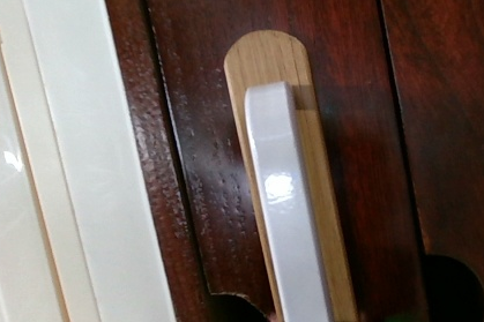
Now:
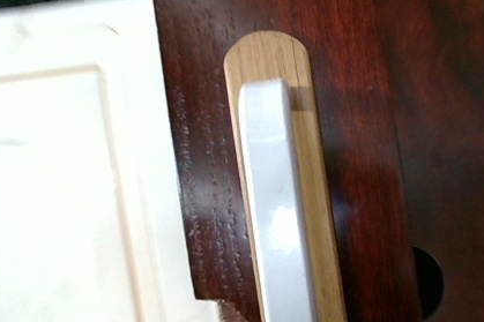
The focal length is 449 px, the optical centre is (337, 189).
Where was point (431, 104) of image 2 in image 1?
[463, 59]
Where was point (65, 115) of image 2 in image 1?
out of view
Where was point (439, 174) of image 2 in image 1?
[476, 156]
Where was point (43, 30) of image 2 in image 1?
out of view
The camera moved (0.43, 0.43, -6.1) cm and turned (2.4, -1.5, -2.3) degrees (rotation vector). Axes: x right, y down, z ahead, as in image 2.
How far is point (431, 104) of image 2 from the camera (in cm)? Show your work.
Same point in image 1: (463, 59)
Lens distortion: small
Corrected for the turn = (463, 59) rotated by (-2.4, 1.5, 2.3) degrees = (479, 84)
Parallax in x = 479 - 431 = 48 px
Pixels from centre = 479 - 337 = 142 px
Depth = (focal length * move right - pixels from centre * move ahead) / parallax = (449 * 0.43 - 142 * (-6.1)) / 48 = (193.07 - (-866.2)) / 48 = 1059.27 / 48 = 22.1 cm
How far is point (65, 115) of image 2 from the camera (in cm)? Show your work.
Same point in image 1: out of view, so can't triangulate
Estimated depth: about 22.6 cm
